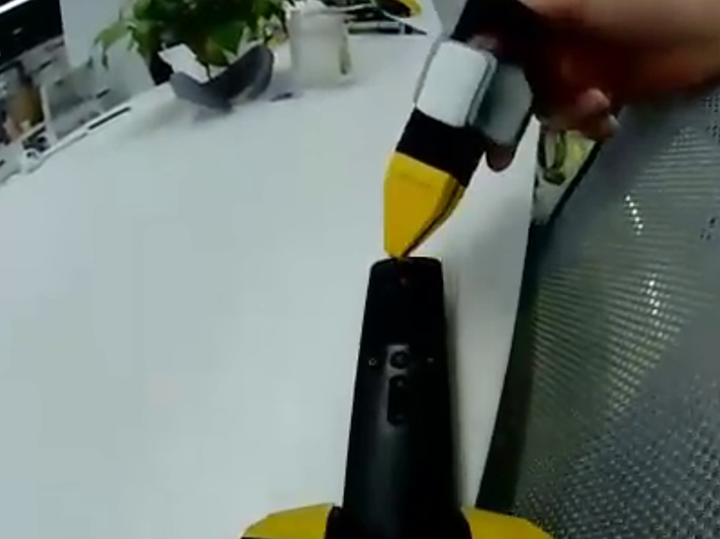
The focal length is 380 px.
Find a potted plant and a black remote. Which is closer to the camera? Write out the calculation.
Potted plant: pixel (207, 15), depth ≈ 40.3 cm
Black remote: pixel (398, 431), depth ≈ 11.8 cm
Compare the depths: 11.8 < 40.3
Answer: black remote
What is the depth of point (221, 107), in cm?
46.0
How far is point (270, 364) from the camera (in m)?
0.173
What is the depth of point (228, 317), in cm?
19.5
